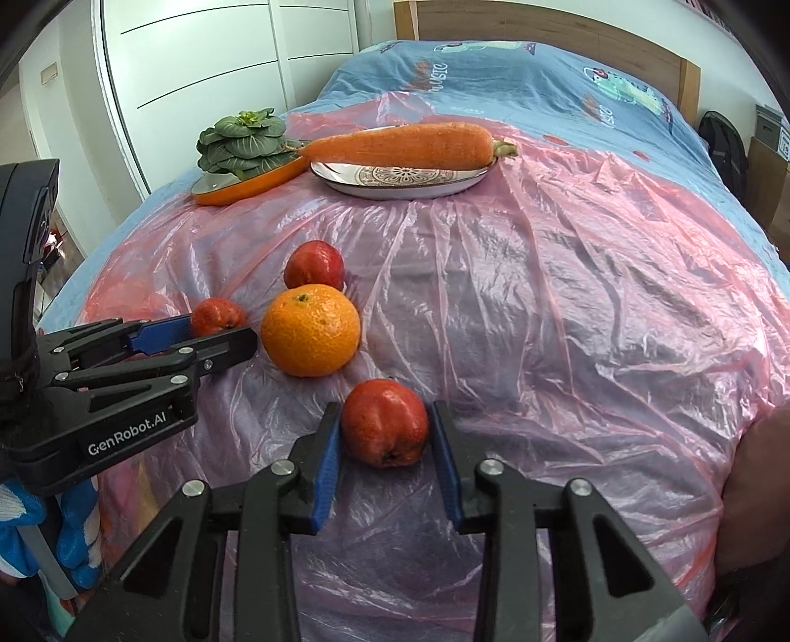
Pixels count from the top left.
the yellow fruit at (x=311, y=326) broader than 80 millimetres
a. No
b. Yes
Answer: a
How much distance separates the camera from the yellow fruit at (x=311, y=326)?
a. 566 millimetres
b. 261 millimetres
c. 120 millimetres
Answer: c
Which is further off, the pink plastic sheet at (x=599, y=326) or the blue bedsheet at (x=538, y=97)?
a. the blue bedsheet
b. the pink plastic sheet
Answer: a
